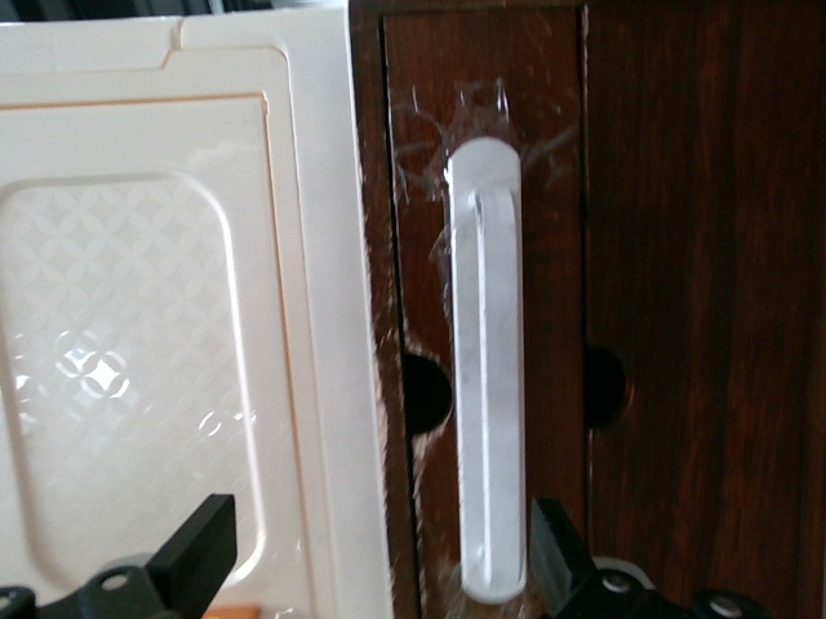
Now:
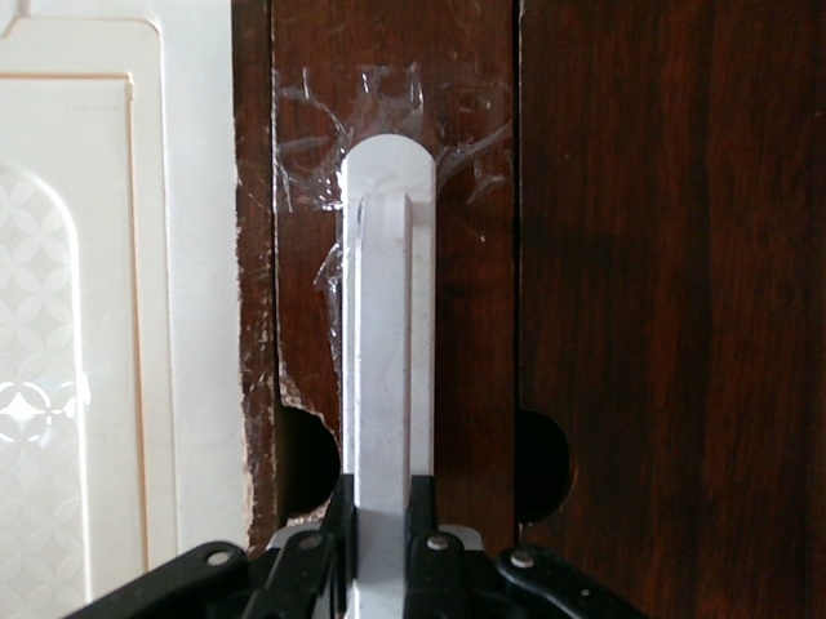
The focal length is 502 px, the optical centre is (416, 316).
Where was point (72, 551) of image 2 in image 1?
[242, 473]
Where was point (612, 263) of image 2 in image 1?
[659, 230]
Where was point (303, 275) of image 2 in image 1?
[419, 251]
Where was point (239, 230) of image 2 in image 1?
[366, 217]
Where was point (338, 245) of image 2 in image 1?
[447, 228]
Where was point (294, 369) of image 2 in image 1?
[415, 324]
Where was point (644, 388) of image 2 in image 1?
[684, 326]
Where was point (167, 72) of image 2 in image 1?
[295, 90]
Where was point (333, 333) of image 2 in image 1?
[444, 295]
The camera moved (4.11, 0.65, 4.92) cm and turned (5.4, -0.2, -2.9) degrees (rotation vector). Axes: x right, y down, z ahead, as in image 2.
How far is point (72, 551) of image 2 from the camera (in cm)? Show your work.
Same point in image 1: (242, 473)
Lens distortion: small
With the camera's turn undone = (242, 473) rotated by (-5.4, 0.2, 2.9) degrees = (229, 517)
Shift in x = 229 - 72 = 157 px
Pixels from centre = 229 - 416 = -187 px
Depth = (focal length × move right - pixels from centre × move ahead) / shift = (502 × 4.11 - (-187) × 4.92) / 157 = (2063.22 - (-920.04)) / 157 = 2983.26 / 157 = 19.0 cm
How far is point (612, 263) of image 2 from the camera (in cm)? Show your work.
Same point in image 1: (659, 230)
Lens distortion: small
With the camera's turn undone = (659, 230) rotated by (-5.4, 0.2, 2.9) degrees = (661, 290)
Shift in x = 661 - 612 = 49 px
Pixels from centre = 661 - 416 = 245 px
Depth = (focal length × move right - pixels from centre × move ahead) / shift = (502 × 4.11 - 245 × 4.92) / 49 = (2063.22 - 1205.4) / 49 = 857.82 / 49 = 17.5 cm
